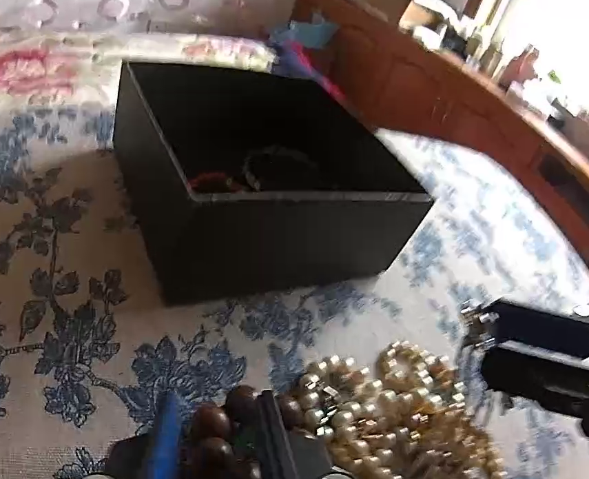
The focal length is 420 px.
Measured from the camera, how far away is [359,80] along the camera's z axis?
1.786 meters

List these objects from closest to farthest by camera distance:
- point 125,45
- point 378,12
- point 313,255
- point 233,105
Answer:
1. point 313,255
2. point 233,105
3. point 125,45
4. point 378,12

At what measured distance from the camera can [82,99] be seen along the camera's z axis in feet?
2.636

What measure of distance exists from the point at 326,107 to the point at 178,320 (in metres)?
0.166

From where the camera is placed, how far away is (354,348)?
189mm

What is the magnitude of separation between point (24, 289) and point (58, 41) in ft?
3.874

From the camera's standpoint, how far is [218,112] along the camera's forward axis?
0.246 m

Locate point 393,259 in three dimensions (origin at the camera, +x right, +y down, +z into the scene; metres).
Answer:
(0.054, 0.010, 0.226)

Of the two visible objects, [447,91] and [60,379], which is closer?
[60,379]

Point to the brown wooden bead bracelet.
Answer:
(231, 454)

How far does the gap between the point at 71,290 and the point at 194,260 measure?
55mm

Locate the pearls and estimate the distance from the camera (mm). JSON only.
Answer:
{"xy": [399, 416], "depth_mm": 162}

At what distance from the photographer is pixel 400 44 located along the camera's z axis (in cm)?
157.9

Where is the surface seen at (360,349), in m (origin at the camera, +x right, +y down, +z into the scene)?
(0.031, 0.050, 0.190)

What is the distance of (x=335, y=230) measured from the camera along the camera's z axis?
0.588 ft

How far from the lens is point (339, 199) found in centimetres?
16.5

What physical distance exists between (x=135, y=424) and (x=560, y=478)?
22.7 cm

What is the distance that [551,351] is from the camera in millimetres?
156

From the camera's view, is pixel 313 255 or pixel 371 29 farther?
pixel 371 29
